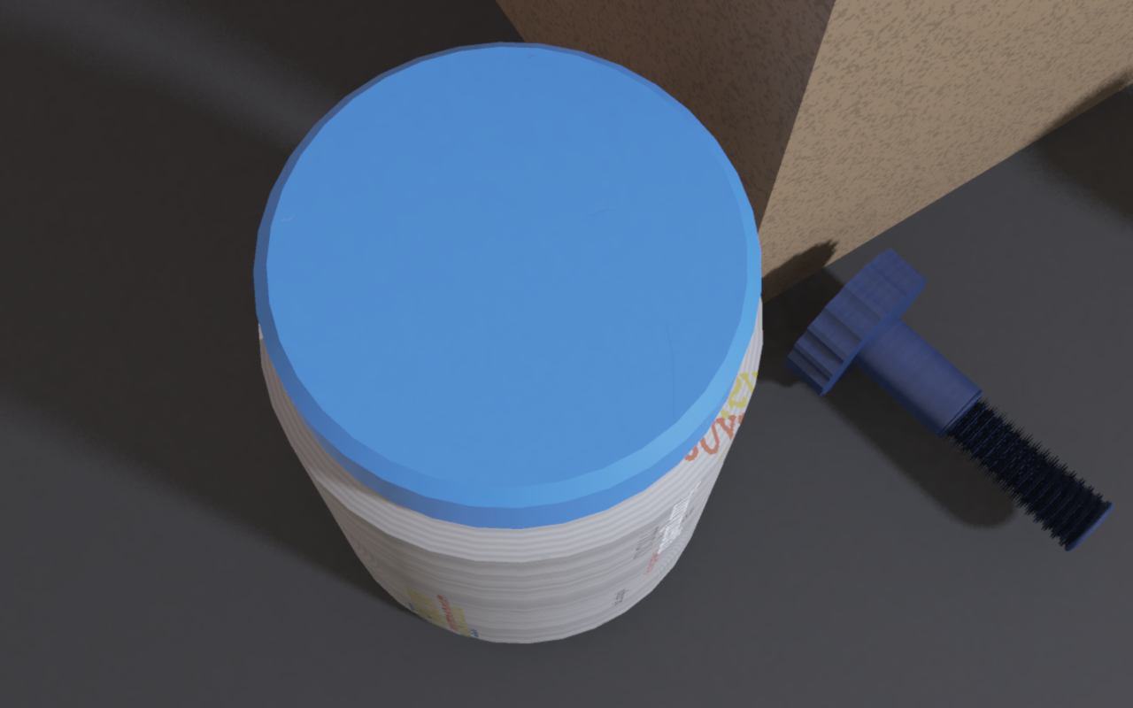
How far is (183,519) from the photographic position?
26.0 cm

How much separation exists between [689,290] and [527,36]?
0.441ft

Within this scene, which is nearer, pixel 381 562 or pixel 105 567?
pixel 381 562

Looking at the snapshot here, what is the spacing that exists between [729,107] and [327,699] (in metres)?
0.124

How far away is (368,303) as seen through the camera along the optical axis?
17.3 centimetres

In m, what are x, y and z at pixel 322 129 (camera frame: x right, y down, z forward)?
(-0.031, -0.029, 0.181)

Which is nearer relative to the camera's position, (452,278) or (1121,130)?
(452,278)

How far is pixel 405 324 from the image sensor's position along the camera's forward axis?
172mm

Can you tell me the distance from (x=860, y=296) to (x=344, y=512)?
0.336 feet

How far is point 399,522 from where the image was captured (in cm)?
18.2

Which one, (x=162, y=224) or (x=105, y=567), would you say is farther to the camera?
(x=162, y=224)

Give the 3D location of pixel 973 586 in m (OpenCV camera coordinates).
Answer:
(0.074, 0.042, 0.257)

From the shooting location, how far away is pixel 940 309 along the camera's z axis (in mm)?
276

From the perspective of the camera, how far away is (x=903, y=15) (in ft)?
0.620

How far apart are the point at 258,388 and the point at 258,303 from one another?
9.8 centimetres

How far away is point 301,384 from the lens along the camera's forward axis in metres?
0.169

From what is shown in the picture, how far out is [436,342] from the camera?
0.171 metres
